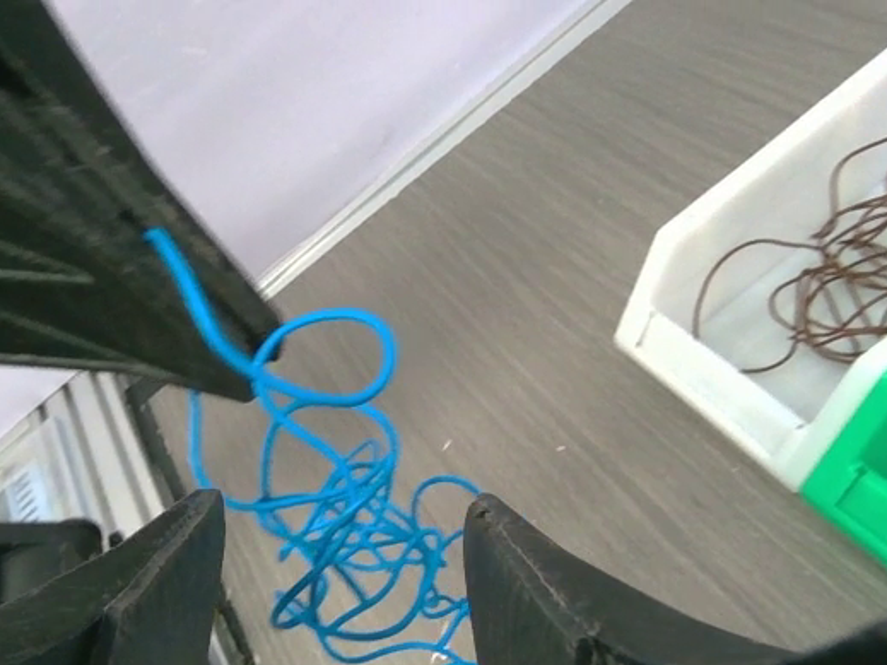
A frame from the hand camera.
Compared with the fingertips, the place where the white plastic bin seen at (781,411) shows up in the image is higher.
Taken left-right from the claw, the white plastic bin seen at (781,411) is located 19.2 cm to the right.
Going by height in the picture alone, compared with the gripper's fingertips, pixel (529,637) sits lower.
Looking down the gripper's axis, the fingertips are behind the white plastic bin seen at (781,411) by 12.7 cm.
